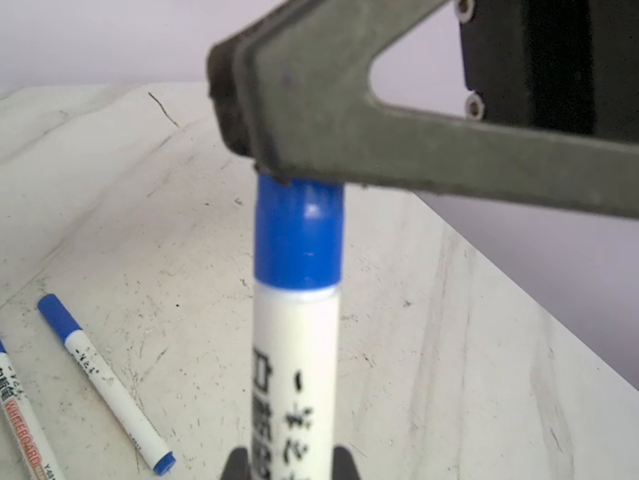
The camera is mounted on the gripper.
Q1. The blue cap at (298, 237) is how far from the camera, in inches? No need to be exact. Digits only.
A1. 3

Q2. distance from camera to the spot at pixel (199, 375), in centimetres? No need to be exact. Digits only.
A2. 34

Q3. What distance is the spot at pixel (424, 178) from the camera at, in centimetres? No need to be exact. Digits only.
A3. 6

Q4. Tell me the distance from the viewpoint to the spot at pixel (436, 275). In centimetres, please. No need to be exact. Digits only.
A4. 55

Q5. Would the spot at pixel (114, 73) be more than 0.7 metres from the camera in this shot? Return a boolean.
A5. false

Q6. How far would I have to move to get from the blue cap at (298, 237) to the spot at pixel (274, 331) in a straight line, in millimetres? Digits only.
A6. 14

